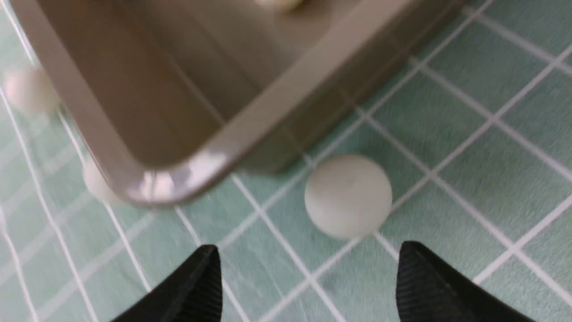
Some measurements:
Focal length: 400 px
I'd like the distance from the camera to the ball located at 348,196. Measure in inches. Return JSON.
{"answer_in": 7.4}
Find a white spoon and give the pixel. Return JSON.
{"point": null}
